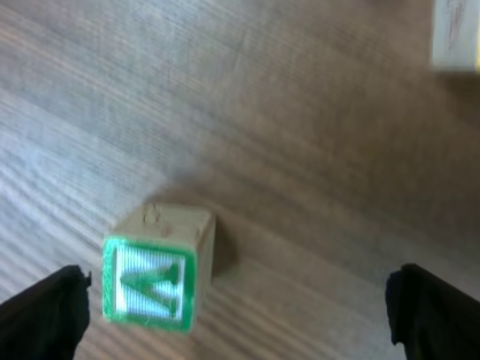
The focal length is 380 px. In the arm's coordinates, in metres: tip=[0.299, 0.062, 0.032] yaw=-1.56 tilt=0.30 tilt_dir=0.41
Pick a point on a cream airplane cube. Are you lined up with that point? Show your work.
Cream airplane cube: pixel (159, 244)
Spot straight below the gripper: (254, 224)
Error right in the image ≈ -0.025 m
Error up in the image ≈ 0.004 m
Image right, in the arm's axes = (cos(yaw), sin(yaw)) = (cos(-1.56), sin(-1.56)) = (0.011, -1.000)
Image up, in the arm's axes = (-sin(yaw), cos(yaw)) = (1.000, 0.011)
Move = error right × image right + error up × image up = -0.025 × (0.011, -1.000) + 0.004 × (1.000, 0.011) = (0.004, 0.025) m
Goal = tip + move = (0.299, 0.062) + (0.004, 0.025) = (0.303, 0.087) m
Length of the move = √(0.004² + 0.025²) = 0.025 m
Lined up (within 0.02 m)? 0.025 ≥ 0.02, so no
